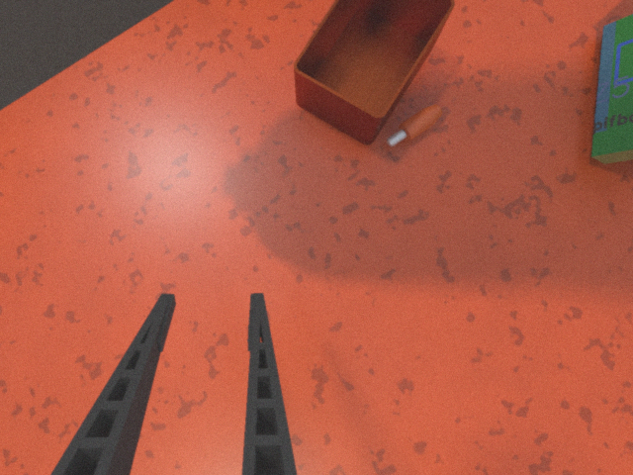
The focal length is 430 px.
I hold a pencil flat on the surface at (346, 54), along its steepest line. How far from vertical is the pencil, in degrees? 90
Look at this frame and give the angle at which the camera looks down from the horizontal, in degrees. 83
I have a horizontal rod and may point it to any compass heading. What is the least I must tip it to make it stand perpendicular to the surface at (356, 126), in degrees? 0
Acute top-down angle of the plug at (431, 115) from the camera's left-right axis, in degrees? 35
